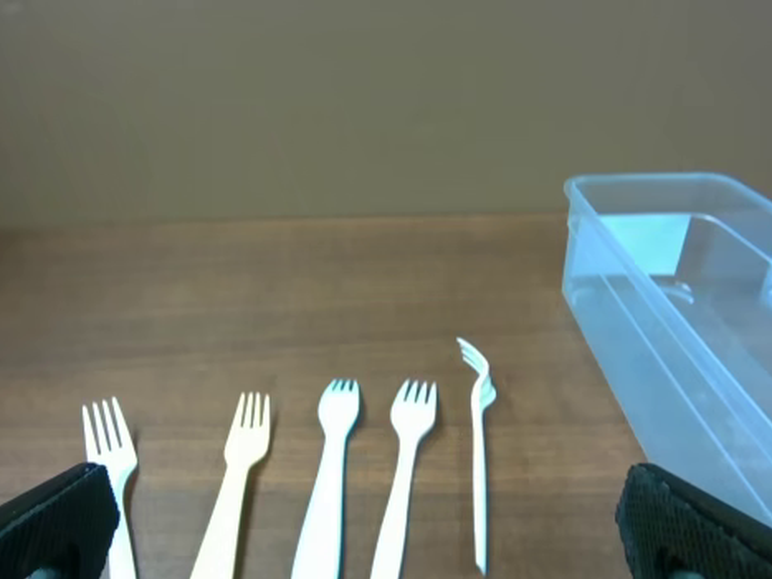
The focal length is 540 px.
Suppose the gripper picks items starting from the bottom of the frame and working up. Which of the white fork located at (114,452) or the thin white utensil located at (316,563) does it pick second?
A) the white fork
B) the thin white utensil
A
A puck slides from the white fork located at (114,452) horizontally toward the left border of the image. Will it go over the image's central vertical line?
A) yes
B) no
B
Picture this frame reflected across its vertical center line. On which side of the thin white utensil located at (316,563), right or left, does the white fork located at (114,452) land?
A) right
B) left
A
With a dark bar growing down from the image's top, would the white fork located at (114,452) stay uncovered longer than the thin white utensil located at (316,563)?
A) no
B) yes
A
